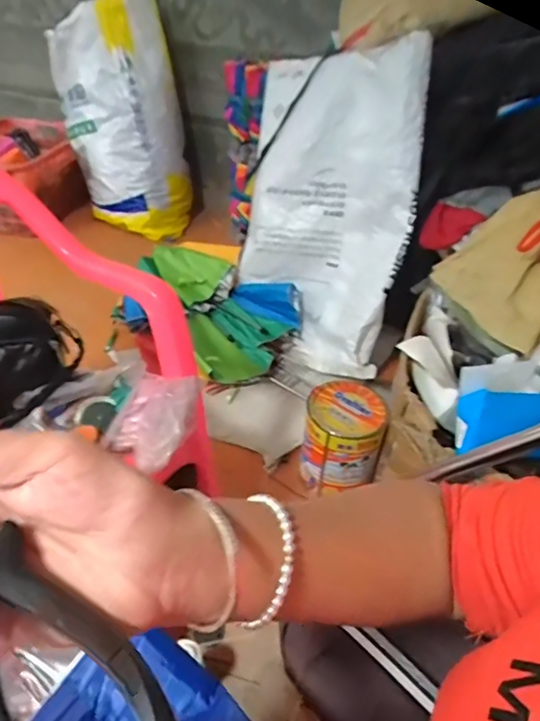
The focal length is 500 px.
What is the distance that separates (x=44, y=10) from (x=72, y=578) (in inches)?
98.16

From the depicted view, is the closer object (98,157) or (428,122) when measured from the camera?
(428,122)

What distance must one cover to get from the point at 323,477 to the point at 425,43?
886 millimetres

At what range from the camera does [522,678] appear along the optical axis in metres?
0.20

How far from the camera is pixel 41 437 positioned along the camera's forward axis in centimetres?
18.2

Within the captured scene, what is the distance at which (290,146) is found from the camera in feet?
4.00

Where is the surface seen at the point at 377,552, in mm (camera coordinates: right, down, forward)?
(55, 97, 253)

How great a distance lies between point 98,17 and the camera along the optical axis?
64.68 inches

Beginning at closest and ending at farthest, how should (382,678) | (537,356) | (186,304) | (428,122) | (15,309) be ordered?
(382,678) → (15,309) → (537,356) → (428,122) → (186,304)

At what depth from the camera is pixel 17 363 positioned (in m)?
0.64

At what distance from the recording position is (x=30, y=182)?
1671mm

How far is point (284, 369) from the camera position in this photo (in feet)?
4.19

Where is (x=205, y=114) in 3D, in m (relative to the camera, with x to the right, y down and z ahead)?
(-0.256, -0.976, 1.972)

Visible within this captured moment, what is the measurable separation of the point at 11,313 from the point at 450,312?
785 mm

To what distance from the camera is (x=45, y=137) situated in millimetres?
2069

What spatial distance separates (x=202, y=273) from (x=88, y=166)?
837 millimetres

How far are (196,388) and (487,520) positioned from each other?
511mm

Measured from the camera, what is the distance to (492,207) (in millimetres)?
1007

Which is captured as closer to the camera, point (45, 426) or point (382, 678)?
point (382, 678)

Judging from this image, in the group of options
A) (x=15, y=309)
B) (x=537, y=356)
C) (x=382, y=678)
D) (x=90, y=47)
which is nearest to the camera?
(x=382, y=678)

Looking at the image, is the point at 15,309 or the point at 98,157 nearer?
the point at 15,309

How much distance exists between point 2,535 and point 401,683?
0.36m

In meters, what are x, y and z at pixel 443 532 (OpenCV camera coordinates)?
(0.098, 0.097, 0.280)
